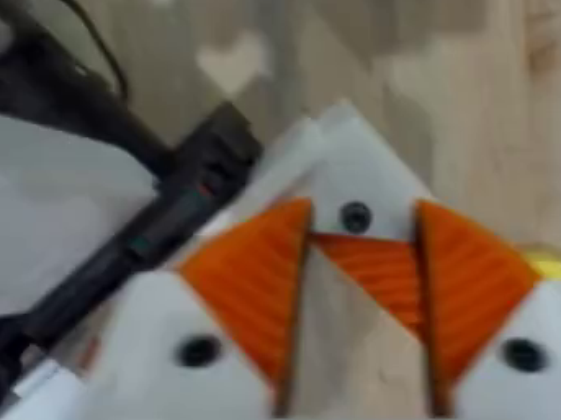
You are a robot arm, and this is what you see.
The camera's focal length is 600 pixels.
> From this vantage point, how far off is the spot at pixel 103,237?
Seen from the camera, the spot at pixel 103,237 lies at a depth of 18.3 cm.
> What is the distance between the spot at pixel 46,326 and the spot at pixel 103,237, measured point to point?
From the spot at pixel 46,326 to the spot at pixel 103,237 it is 3.7 cm.
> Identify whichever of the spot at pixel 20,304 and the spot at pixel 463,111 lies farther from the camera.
From the camera's viewpoint, the farther of the spot at pixel 20,304 and the spot at pixel 463,111 is the spot at pixel 463,111.
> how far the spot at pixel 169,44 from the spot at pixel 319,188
Taking depth into account, the spot at pixel 169,44 and the spot at pixel 319,188 are 20.5 cm apart.
